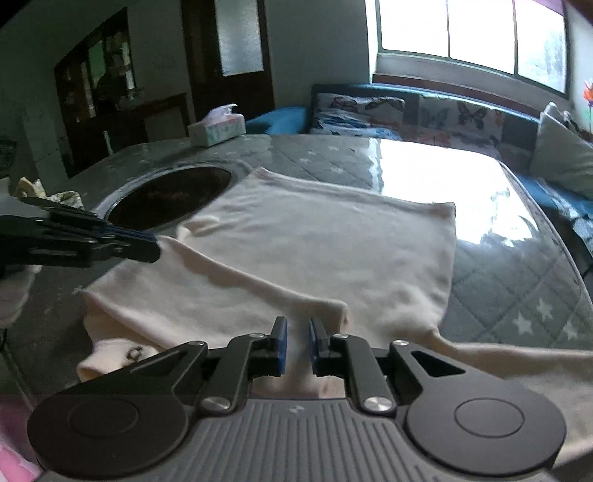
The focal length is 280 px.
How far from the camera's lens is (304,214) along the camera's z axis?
308 millimetres

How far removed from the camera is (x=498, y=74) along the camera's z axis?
155.7 cm

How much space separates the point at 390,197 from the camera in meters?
0.322

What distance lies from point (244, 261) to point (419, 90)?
79.20 inches

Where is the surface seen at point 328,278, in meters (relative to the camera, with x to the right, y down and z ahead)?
(0.026, 0.018, 0.223)

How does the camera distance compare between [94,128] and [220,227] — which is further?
[94,128]

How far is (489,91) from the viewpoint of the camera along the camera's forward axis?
169.0cm

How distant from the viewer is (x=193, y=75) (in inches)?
81.56

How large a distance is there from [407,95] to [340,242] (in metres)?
1.770

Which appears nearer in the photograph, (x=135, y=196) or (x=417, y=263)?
(x=417, y=263)

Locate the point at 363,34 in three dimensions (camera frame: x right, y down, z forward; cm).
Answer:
(47.4, -158.5, 144.5)

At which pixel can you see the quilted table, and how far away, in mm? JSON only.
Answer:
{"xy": [518, 282], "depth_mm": 202}

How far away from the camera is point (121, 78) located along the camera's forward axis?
2.349m

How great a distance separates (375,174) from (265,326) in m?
0.324

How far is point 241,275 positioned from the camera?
216 mm

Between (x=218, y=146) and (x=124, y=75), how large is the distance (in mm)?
3244

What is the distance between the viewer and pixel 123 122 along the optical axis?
245.2cm

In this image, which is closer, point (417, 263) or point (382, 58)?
point (417, 263)
